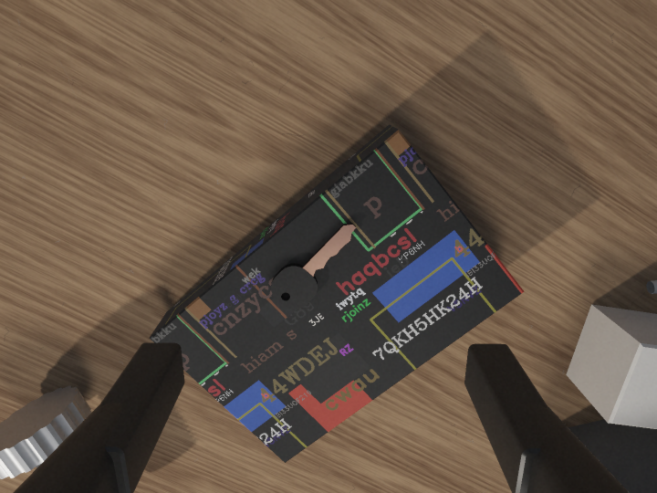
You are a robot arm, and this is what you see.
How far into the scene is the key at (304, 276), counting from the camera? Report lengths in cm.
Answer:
Somewhere near 21.3 centimetres.
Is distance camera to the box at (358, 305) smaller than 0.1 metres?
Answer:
No.
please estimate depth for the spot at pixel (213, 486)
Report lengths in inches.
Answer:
I'd estimate 11.4 inches.
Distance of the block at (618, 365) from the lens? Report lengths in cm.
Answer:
Estimated at 22.9 centimetres.
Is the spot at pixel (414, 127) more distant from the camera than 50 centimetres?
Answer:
No.
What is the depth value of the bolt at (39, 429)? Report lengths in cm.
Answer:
Close to 22.6 centimetres.
